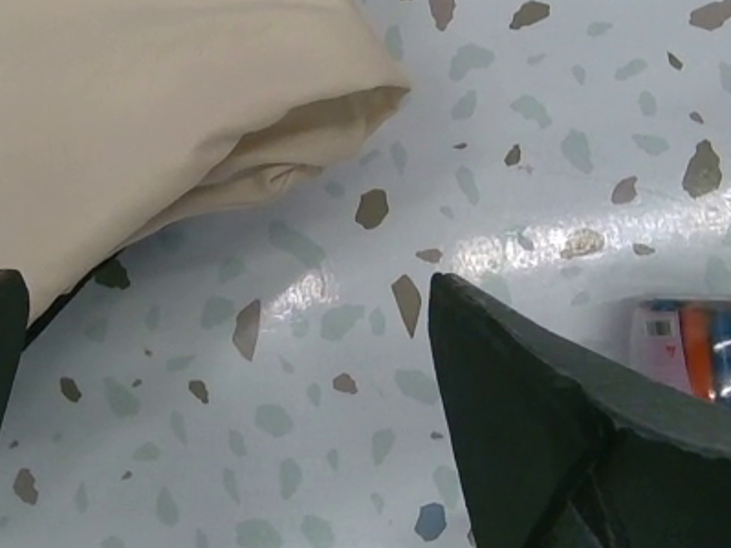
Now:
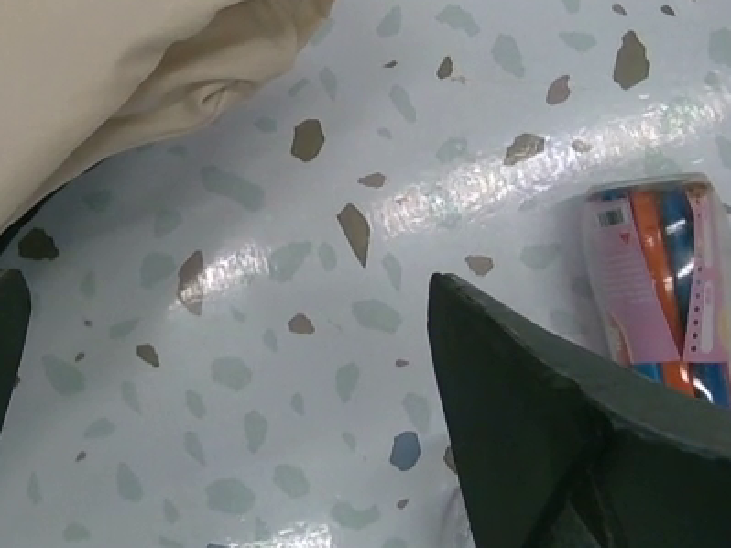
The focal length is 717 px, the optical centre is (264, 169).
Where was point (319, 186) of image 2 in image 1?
[378, 254]
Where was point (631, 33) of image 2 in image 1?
[705, 142]
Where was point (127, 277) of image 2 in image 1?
[189, 315]
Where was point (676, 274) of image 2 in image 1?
[720, 393]
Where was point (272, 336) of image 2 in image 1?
[316, 390]
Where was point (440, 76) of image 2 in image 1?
[508, 162]
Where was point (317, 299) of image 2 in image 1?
[363, 362]
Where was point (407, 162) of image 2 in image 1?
[466, 242]
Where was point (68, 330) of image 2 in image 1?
[130, 357]
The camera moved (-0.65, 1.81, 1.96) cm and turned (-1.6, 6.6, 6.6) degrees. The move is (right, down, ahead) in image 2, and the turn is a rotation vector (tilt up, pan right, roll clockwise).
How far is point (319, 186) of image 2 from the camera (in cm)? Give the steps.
Match in image 1: (378, 254)
Lens distortion: small
With the camera's turn undone = (378, 254) rotated by (1.6, -6.6, -6.6) degrees = (302, 224)
Parallax in y = 224 - 186 = 38 px
Pixels from centre = 224 - 169 = 55 px
Depth = (focal length · move down - pixels from centre · move ahead) / parallax = (717 · 1.81 - 55 · 1.96) / 38 = (1297.77 - 107.8) / 38 = 1189.97 / 38 = 31.3 cm
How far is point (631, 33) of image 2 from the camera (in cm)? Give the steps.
Match in image 1: (705, 142)
Lens distortion: small
With the camera's turn undone = (705, 142) rotated by (1.6, -6.6, -6.6) degrees = (593, 81)
Parallax in y = 81 - 33 = 48 px
Pixels from centre = 81 - 169 = -88 px
Depth = (focal length · move down - pixels from centre · move ahead) / parallax = (717 · 1.81 - (-88) · 1.96) / 48 = (1297.77 - (-172.48)) / 48 = 1470.25 / 48 = 30.6 cm
